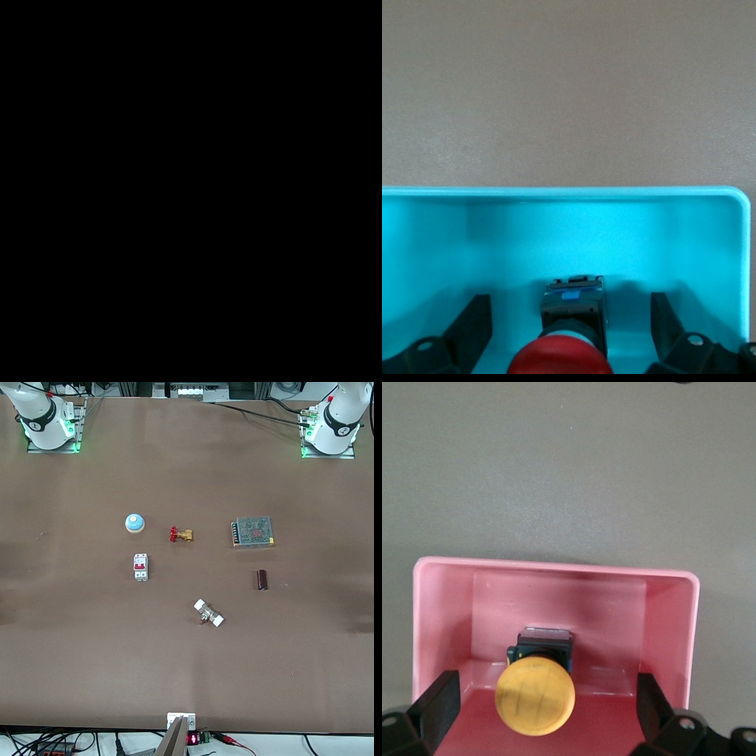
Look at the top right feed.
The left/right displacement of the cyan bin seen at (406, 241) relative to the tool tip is 2.9 inches to the left.
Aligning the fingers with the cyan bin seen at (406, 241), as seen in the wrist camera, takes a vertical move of 1.6 inches up.
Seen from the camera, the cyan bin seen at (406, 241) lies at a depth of 5.5 inches.
